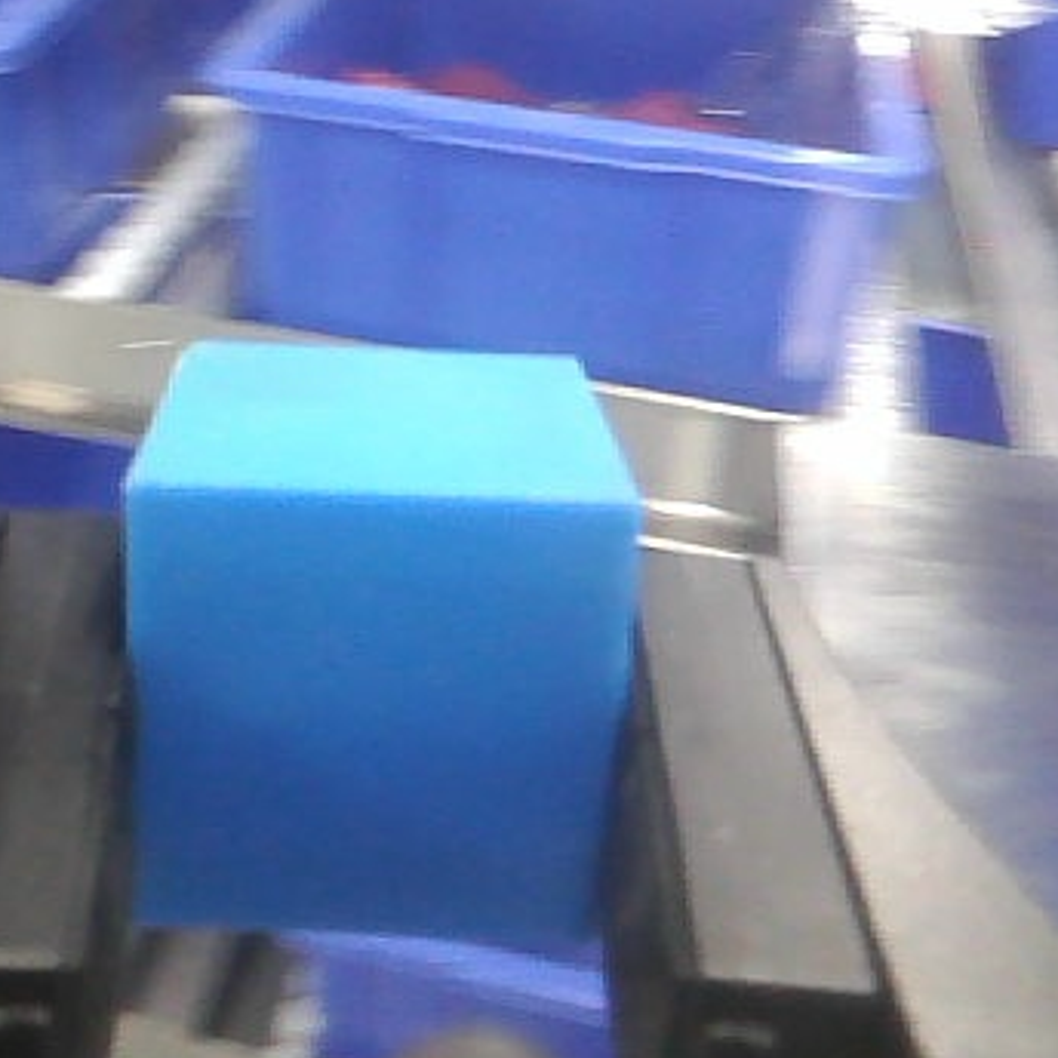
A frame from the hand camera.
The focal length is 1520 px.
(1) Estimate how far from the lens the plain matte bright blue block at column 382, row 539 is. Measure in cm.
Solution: about 9.9cm
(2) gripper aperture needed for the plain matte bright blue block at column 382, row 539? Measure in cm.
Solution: about 3.4cm
